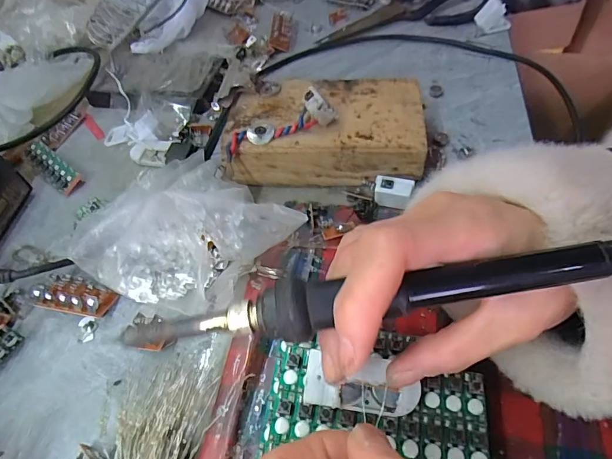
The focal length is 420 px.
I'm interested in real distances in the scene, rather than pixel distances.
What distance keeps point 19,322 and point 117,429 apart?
109 millimetres

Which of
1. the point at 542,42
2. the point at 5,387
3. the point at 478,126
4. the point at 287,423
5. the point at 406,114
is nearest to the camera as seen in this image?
the point at 287,423

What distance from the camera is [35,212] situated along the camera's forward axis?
31.8 centimetres

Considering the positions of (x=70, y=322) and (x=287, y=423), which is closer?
(x=287, y=423)

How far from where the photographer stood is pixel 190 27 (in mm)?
446

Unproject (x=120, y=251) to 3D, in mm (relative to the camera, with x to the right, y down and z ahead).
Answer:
(-125, 15, 278)

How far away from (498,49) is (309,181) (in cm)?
24.8

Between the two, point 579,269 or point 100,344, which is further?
point 100,344

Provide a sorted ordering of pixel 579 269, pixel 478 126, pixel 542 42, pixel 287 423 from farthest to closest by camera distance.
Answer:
1. pixel 542 42
2. pixel 478 126
3. pixel 287 423
4. pixel 579 269

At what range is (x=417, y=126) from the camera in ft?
0.960

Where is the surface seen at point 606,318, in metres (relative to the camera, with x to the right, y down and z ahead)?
(0.104, 0.031, 0.146)

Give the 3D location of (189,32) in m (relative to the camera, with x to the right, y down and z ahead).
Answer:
(-0.126, -0.213, 0.447)

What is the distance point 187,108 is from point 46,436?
0.265 metres

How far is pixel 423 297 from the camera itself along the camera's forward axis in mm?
145

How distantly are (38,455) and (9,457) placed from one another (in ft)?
0.046

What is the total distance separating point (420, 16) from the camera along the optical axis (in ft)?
1.498

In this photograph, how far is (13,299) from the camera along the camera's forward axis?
0.883ft

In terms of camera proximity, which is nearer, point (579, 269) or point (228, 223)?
point (579, 269)

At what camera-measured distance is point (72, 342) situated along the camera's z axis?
252mm

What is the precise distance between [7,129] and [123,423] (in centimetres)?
29.2

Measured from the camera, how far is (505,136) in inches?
13.40

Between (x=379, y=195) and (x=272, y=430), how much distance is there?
16.7 centimetres

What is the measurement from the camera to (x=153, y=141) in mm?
346
